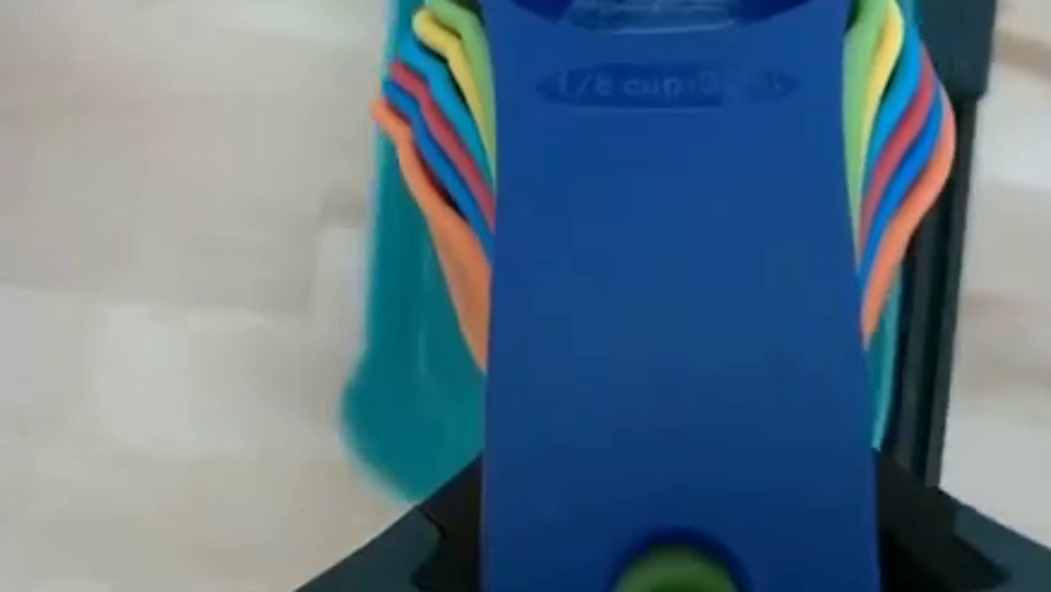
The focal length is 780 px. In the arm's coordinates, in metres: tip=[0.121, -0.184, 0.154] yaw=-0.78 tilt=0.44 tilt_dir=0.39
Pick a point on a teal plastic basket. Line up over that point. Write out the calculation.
Teal plastic basket: at (414, 388)
Where the gripper would land: (520, 383)
Gap right in the picture ≈ -0.035 m
Gap up in the picture ≈ -0.001 m
Picture right, in the arm's axes = (cos(yaw), sin(yaw)) = (cos(-0.78), sin(-0.78)) = (0.711, -0.703)
Picture up, in the arm's axes = (-sin(yaw), cos(yaw)) = (0.703, 0.711)
Move = gap right * picture right + gap up * picture up = -0.035 * (0.711, -0.703) + (-0.001) * (0.703, 0.711) = (-0.026, 0.024) m
Target = tip + move = (0.121, -0.184) + (-0.026, 0.024) = (0.095, -0.160) m
Distance to move = sqrt((-0.026)^2 + 0.024^2) = 0.035 m
Lined up already (within 0.02 m)? 0.035 >= 0.02, so no
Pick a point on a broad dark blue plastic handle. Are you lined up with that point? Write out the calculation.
Broad dark blue plastic handle: at (681, 422)
Where the gripper would land: (520, 383)
Gap right in the picture ≈ -0.010 m, ignoring height (the point only appears right of the landing spot because of the viewpoint)
Gap up in the picture ≈ 0.007 m, ignoring height (the point only appears below the landing spot because of the viewpoint)
Picture right, in the arm's axes = (cos(yaw), sin(yaw)) = (cos(-0.78), sin(-0.78)) = (0.711, -0.703)
Picture up, in the arm's axes = (-sin(yaw), cos(yaw)) = (0.703, 0.711)
Move = gap right * picture right + gap up * picture up = -0.010 * (0.711, -0.703) + 0.007 * (0.703, 0.711) = (-0.002, 0.012) m
Target = tip + move = (0.121, -0.184) + (-0.002, 0.012) = (0.119, -0.172) m
Distance to move = sqrt((-0.002)^2 + 0.012^2) = 0.012 m
Lined up (within 0.02 m)? 0.012 < 0.02, so yes
